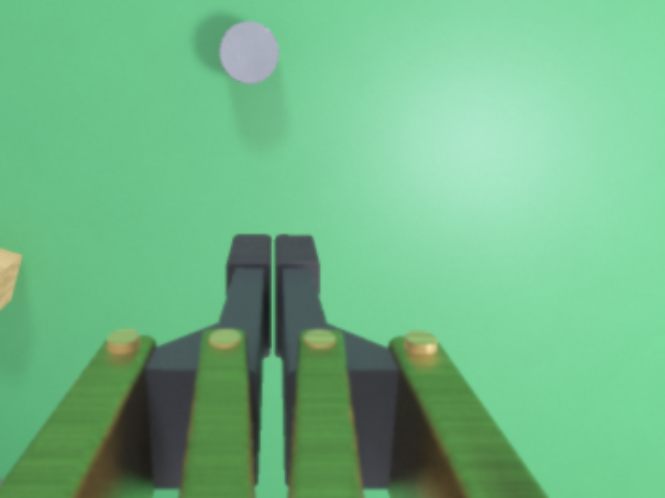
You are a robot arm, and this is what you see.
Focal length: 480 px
Looking through the camera, the cylinder at pixel x=248, y=53 is about 0.332 m away.
Relative to the camera, the point at x=293, y=139 sits at a depth of 0.394 m.
The camera's distance to the point at x=137, y=233 comes out to 0.405 m.
The point at x=622, y=272 appears at a camera distance of 0.480 m.
The z-distance from the camera to the point at x=544, y=281 is 0.474 m.
Straight-line distance, the point at x=377, y=199 to the cylinder at pixel x=248, y=53: 0.165 m.
